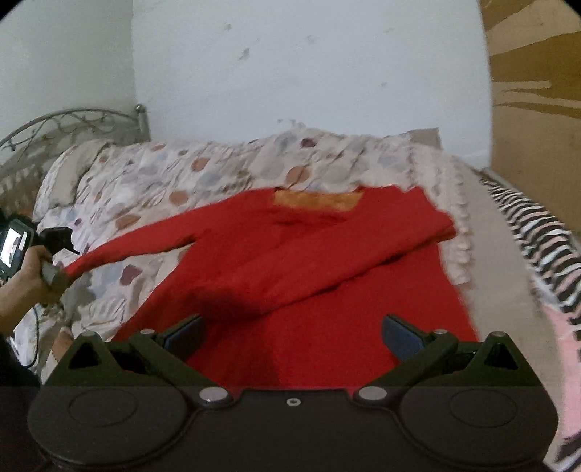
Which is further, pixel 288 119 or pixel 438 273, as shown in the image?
pixel 288 119

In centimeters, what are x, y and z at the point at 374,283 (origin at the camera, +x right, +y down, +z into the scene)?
(8.2, 3.3, 26.8)

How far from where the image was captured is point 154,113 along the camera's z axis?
5.284ft

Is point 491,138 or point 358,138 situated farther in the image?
point 491,138

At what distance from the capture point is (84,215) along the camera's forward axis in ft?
2.202

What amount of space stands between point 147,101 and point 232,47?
800mm

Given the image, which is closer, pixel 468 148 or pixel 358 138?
pixel 358 138

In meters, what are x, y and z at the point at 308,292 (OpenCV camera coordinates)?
(0.014, 0.042, 0.271)

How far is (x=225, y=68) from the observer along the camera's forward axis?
132.9 centimetres

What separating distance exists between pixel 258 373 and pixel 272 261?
5.70 inches

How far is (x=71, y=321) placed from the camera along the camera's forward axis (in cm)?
29.0

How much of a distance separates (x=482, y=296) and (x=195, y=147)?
2.707ft

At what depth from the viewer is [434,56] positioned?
96.6 centimetres

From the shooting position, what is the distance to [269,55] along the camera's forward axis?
4.021 ft

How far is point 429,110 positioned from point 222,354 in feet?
4.673

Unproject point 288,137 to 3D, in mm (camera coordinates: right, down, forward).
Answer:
(-15, -312, 703)

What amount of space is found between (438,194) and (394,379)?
19.64 inches

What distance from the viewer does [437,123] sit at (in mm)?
1145

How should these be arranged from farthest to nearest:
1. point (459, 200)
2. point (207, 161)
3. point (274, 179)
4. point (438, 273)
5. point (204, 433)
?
point (207, 161) → point (274, 179) → point (459, 200) → point (438, 273) → point (204, 433)

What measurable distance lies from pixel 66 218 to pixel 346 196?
911 mm

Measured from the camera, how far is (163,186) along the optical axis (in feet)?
2.152

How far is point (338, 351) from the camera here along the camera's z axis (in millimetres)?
203

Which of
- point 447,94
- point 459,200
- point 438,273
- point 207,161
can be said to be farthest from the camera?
point 447,94
